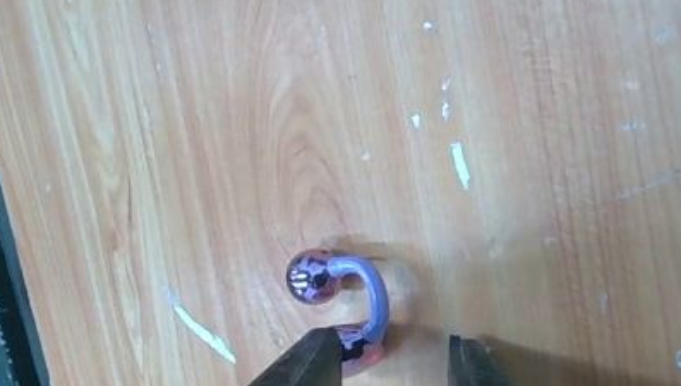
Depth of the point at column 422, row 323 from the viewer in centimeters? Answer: 15.5
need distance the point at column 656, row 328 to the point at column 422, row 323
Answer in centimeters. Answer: 5.2
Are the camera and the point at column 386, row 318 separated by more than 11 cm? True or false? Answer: true
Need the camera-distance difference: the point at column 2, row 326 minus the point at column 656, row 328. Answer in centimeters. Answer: 20.6
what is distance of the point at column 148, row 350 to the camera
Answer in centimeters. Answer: 23.8
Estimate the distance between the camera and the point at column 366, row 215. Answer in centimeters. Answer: 16.2
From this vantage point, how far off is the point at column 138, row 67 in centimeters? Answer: 21.4
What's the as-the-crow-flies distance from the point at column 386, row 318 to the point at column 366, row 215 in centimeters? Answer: 2.3
